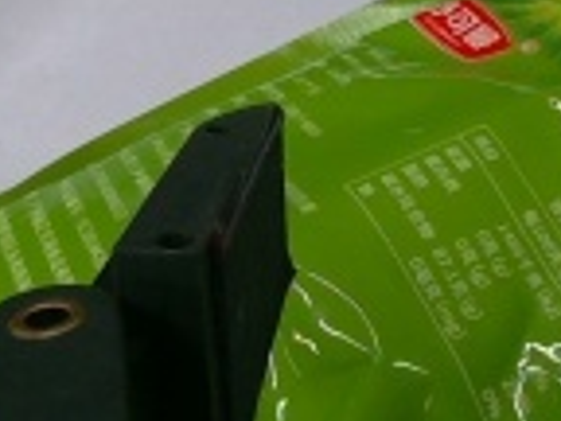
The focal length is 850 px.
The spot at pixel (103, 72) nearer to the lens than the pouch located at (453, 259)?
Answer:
No
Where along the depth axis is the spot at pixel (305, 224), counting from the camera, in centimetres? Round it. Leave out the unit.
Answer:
17
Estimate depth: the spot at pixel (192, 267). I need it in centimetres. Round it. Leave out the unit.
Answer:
7
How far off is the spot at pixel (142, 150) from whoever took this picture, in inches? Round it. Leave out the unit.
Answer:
8
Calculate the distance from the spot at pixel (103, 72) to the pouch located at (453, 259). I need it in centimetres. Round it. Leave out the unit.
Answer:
15
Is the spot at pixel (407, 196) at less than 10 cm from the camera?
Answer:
No
